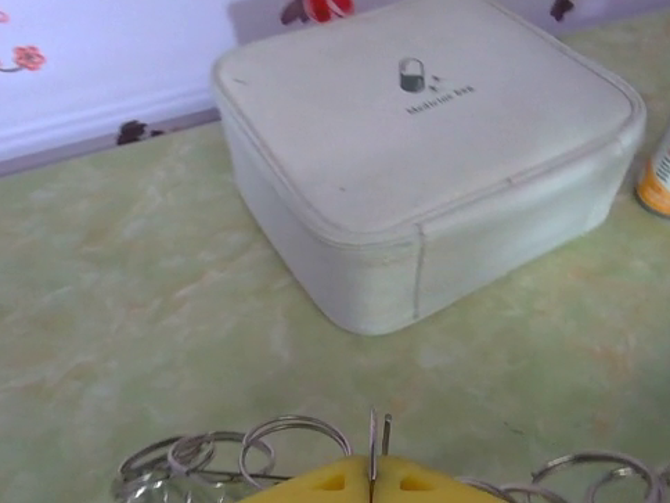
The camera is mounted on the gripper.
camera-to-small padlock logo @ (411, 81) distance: 15.1 inches
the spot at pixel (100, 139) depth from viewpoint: 20.6 inches
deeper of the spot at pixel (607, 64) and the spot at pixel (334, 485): the spot at pixel (607, 64)
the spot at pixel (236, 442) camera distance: 12.4 inches
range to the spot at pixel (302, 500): 2.9 inches
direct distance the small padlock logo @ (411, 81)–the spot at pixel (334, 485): 13.6 inches
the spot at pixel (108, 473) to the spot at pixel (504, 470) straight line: 8.8 inches
